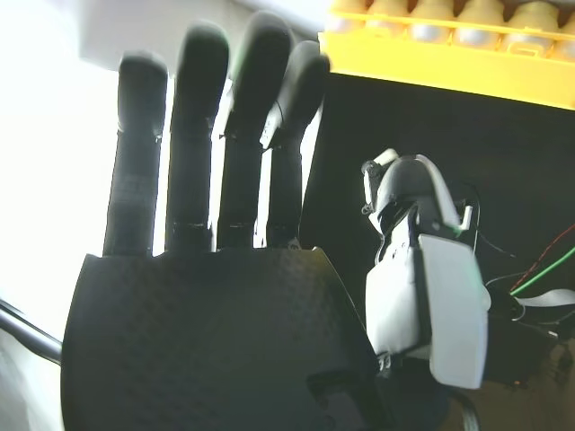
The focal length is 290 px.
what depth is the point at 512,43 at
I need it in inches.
About 9.3 inches.
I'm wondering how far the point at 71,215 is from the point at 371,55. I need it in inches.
About 15.8 inches.
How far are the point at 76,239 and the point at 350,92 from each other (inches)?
It comes to 23.7 inches.
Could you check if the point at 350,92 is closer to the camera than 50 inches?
yes
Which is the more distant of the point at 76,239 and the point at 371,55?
Farther: the point at 76,239
